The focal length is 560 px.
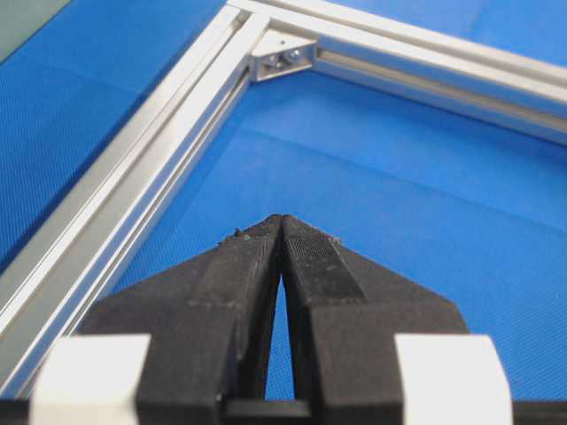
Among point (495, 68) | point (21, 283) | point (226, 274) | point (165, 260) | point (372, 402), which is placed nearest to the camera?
point (372, 402)

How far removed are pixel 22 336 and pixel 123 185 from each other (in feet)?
0.240

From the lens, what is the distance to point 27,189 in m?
0.258

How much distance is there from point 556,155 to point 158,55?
0.727 feet

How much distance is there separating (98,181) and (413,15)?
0.746 feet

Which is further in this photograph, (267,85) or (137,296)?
(267,85)

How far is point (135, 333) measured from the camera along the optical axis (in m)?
0.072

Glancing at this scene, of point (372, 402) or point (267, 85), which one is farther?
point (267, 85)

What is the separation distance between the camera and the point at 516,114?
280 mm

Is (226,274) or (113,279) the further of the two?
(113,279)

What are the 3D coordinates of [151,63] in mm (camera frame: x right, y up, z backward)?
(-70, 83, -320)

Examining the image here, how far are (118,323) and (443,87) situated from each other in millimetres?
254

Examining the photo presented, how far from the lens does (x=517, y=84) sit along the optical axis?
269 mm

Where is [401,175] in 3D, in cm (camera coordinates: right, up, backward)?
(6.0, 1.6, -26.6)

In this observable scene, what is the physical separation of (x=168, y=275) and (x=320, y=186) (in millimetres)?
173

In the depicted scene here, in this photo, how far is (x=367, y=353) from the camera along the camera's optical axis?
0.226 ft

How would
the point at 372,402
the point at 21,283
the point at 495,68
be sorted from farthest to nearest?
1. the point at 495,68
2. the point at 21,283
3. the point at 372,402

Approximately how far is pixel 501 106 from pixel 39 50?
0.257m

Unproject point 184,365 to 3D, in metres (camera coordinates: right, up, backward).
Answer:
(-0.011, -0.019, -0.067)

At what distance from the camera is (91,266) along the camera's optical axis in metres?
0.209

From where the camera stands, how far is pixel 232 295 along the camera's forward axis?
84mm

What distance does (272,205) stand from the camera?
0.253m

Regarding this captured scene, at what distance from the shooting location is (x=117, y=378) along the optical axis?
65 mm
